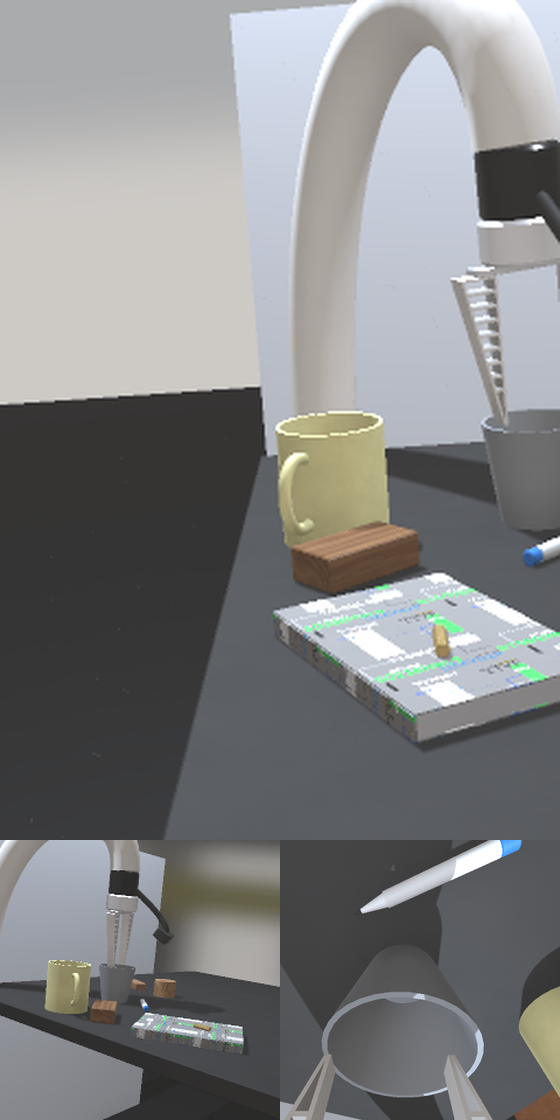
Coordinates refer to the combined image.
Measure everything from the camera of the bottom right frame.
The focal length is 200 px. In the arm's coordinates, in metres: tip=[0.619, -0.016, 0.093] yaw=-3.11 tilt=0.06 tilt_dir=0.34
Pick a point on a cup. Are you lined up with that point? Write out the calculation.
Cup: at (401, 1027)
Spot straight below the gripper: (395, 983)
Error right in the picture: about 0.007 m
Error up in the picture: about -0.028 m
Picture right, in the arm's axes = (cos(yaw), sin(yaw)) = (cos(-3.11), sin(-3.11)) = (-1.000, -0.032)
Picture up, in the arm's axes = (-sin(yaw), cos(yaw)) = (0.032, -1.000)
Move = error right * picture right + error up * picture up = 0.007 * (-1.000, -0.032) + (-0.028) * (0.032, -1.000) = (-0.008, 0.028) m
Target = tip + move = (0.619, -0.016) + (-0.008, 0.028) = (0.611, 0.012) m
Length of the move = sqrt((-0.008)^2 + 0.028^2) = 0.029 m
Lined up (within 0.02 m)? 0.029 >= 0.02, so no
